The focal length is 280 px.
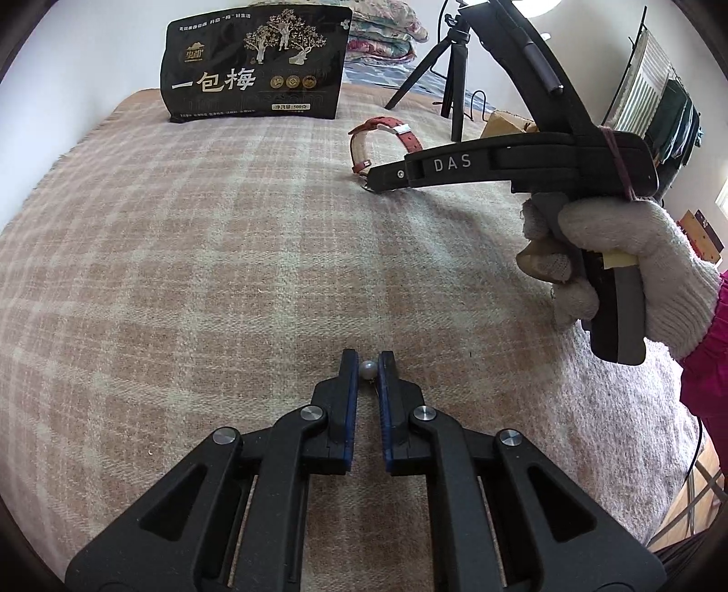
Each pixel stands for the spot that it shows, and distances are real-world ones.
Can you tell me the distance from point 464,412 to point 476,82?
1.928 metres

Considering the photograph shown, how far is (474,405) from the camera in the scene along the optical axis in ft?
0.382

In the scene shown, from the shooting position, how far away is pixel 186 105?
248mm

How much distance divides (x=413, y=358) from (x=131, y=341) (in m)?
0.141

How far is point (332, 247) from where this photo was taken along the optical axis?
16.0 centimetres

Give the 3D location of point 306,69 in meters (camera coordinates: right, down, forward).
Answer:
(-0.068, -0.254, 0.251)

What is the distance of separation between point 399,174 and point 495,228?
0.305ft

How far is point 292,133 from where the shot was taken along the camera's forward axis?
254 mm

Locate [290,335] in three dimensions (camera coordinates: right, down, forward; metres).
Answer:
(-0.034, 0.022, 0.124)

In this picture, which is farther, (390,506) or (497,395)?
(497,395)

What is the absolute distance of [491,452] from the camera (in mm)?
61

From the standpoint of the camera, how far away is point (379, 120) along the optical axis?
0.569 feet

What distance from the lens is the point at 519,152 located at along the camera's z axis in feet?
0.295

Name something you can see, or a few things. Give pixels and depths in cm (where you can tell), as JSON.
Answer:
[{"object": "glove", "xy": [671, 281]}, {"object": "bead", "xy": [367, 369], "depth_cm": 11.5}, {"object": "blanket", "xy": [182, 273], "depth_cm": 13.0}]

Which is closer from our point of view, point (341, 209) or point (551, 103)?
point (551, 103)

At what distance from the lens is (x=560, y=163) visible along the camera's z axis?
3.21 inches

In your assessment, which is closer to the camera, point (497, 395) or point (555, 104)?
point (555, 104)

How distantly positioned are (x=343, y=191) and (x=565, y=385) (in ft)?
0.660
